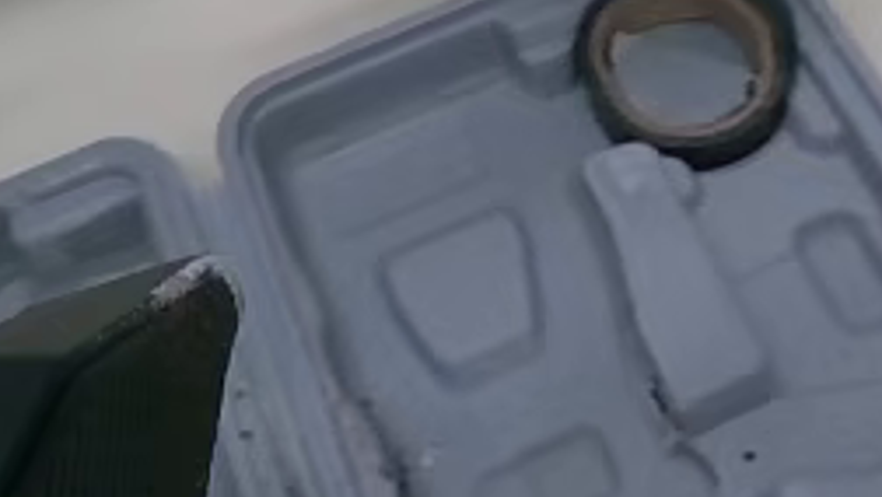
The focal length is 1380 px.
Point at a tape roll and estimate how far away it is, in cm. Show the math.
Location: (691, 22)
Endpoints: (582, 68), (789, 68)
Size in the image = 789 - 582 = 207 px
True size ≈ 4.0 cm
Distance = focal length · true size / size in the image = 1380 · 4.0 / 207 = 26.7 cm
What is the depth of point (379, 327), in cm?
25.6
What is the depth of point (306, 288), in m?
0.252
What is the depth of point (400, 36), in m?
0.269
